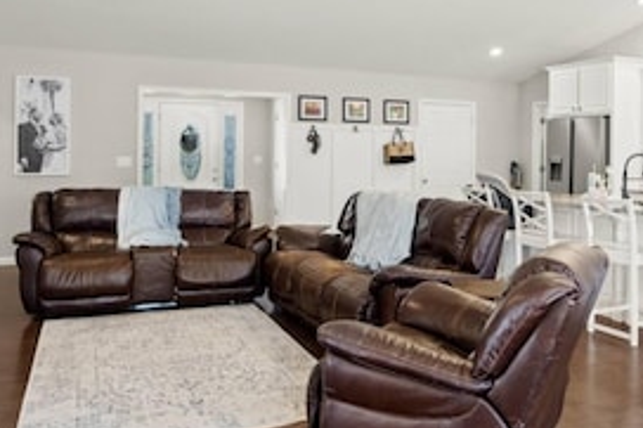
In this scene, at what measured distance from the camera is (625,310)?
470 cm

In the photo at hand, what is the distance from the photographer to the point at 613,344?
4.33m

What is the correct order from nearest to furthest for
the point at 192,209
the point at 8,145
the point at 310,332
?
the point at 310,332, the point at 192,209, the point at 8,145

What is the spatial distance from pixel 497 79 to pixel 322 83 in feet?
9.26

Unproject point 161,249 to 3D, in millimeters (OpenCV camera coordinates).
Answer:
(-1263, 257, 5370)

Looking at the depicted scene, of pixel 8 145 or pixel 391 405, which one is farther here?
pixel 8 145

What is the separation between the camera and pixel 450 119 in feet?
31.2

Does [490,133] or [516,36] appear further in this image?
[490,133]

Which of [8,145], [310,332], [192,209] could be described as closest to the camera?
[310,332]

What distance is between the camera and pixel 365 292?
3.97 meters

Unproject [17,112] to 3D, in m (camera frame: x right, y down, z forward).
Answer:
(-3.35, -1.16, 7.37)

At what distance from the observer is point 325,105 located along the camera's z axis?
876 cm

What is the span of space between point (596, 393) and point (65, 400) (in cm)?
270

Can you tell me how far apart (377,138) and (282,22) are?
2.60m

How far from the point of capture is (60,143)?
756 centimetres

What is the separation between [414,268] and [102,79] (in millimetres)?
5076

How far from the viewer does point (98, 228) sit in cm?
575

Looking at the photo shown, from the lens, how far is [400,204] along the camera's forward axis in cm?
488

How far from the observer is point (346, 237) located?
525 cm

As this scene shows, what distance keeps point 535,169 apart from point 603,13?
113 inches

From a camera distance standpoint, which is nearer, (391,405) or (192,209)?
(391,405)

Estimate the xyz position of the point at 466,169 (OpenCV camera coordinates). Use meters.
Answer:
(2.21, -0.71, 9.69)

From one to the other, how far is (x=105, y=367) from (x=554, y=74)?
6599 millimetres
